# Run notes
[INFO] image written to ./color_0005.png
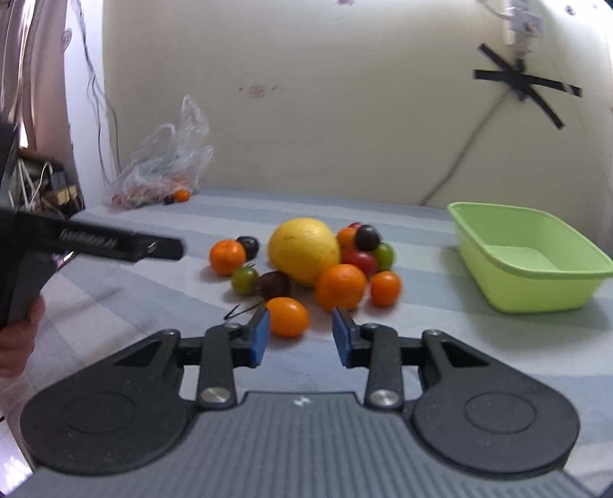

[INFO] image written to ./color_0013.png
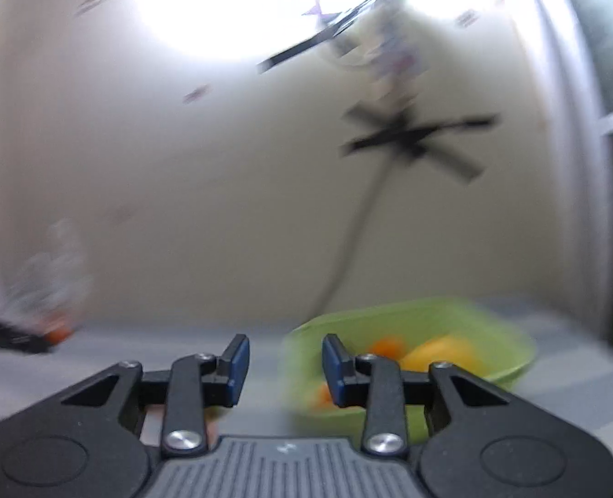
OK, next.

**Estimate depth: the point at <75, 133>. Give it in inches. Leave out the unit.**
21.6

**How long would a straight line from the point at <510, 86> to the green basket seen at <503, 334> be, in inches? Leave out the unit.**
15.5

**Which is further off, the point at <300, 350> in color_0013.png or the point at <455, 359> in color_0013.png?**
point at <300, 350> in color_0013.png

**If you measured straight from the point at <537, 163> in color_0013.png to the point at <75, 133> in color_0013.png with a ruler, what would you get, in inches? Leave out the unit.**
32.3

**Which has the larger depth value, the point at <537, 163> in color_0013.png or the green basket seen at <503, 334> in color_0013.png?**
point at <537, 163> in color_0013.png

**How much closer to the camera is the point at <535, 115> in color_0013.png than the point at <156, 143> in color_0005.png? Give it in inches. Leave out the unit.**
5.6

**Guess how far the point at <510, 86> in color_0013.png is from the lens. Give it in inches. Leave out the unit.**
16.0

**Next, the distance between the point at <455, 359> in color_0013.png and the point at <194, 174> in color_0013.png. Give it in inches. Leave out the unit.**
18.0

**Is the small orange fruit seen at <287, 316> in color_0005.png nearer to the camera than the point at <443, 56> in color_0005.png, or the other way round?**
small orange fruit seen at <287, 316> in color_0005.png

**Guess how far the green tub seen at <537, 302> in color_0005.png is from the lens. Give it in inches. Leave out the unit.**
7.0

